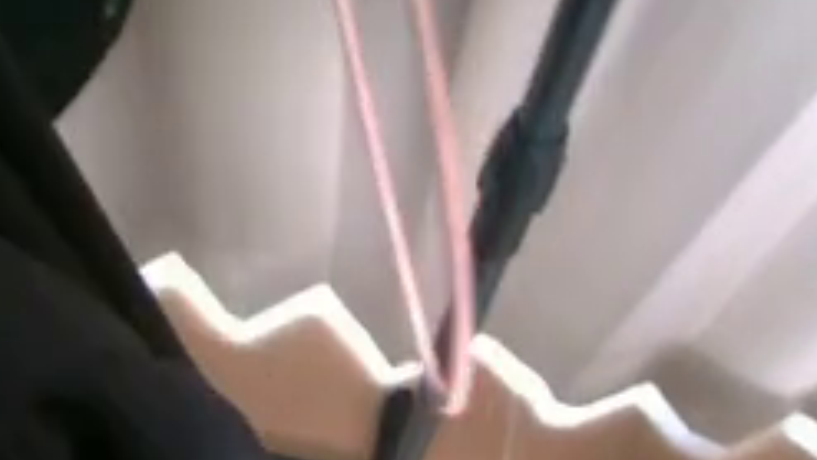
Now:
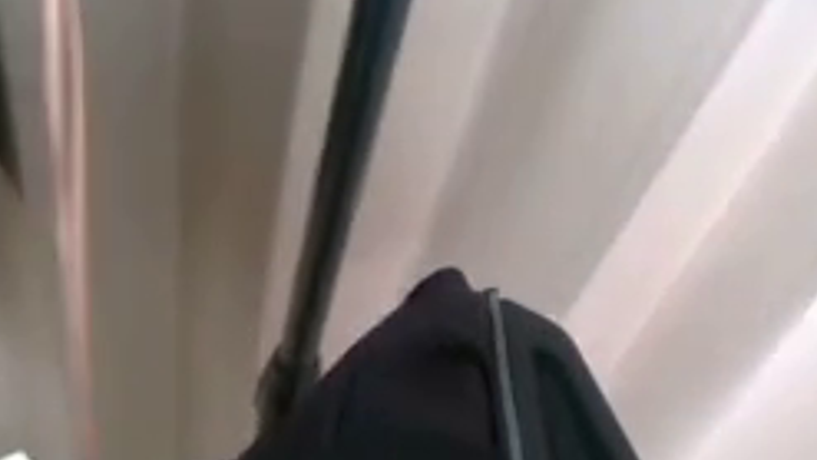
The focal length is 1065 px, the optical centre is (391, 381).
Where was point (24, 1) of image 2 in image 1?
out of view
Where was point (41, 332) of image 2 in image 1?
[197, 120]
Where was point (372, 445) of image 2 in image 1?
on the gripper
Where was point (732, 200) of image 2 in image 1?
out of view
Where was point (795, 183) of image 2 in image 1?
out of view
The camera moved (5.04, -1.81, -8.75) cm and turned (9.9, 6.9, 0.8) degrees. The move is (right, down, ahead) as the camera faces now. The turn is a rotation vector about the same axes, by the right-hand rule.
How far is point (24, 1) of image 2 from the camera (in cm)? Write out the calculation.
Match in image 1: out of view, so can't triangulate
Estimated depth ≈ 69.3 cm
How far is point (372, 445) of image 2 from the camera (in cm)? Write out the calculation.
Match in image 1: it moves with the camera, so can't triangulate
Estimated depth ≈ 10.2 cm
